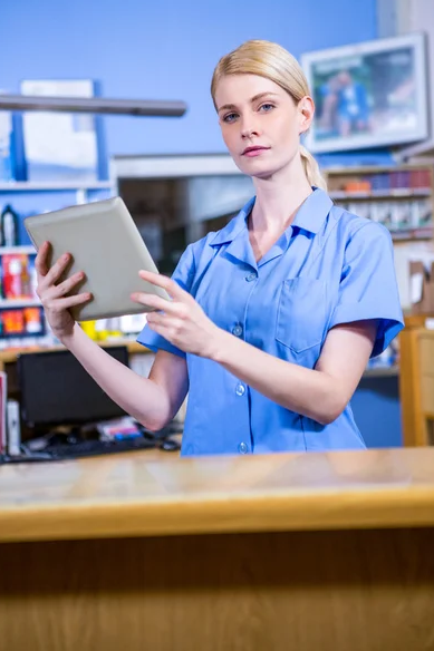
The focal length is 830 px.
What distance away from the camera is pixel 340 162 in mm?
6659

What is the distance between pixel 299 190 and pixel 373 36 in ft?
19.5

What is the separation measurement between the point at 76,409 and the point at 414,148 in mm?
4031

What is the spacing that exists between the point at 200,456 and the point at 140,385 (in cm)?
23

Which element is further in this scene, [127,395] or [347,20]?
[347,20]

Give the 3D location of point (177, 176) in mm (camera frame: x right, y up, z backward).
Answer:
(-304, 1159, -6457)

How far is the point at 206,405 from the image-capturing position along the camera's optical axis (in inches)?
54.0

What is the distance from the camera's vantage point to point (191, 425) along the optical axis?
1.39m

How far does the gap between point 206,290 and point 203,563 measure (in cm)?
55

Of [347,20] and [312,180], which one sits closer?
[312,180]

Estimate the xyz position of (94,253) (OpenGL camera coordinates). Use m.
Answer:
(-0.18, 0.11, -1.22)

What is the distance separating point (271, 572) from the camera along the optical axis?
0.98m

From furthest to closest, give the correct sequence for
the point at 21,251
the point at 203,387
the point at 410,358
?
the point at 21,251 → the point at 410,358 → the point at 203,387

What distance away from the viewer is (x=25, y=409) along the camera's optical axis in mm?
3282

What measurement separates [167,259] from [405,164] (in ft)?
6.51

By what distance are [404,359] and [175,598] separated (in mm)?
3287

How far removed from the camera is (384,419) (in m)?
6.45

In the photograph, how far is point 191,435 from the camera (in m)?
1.39

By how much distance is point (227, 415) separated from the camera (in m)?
1.35

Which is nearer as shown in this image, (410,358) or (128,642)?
(128,642)

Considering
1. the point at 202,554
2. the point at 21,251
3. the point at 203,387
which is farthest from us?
the point at 21,251

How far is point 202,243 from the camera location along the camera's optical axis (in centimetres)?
151

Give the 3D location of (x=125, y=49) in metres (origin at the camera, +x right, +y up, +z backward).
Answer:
(-0.71, 2.14, -6.42)
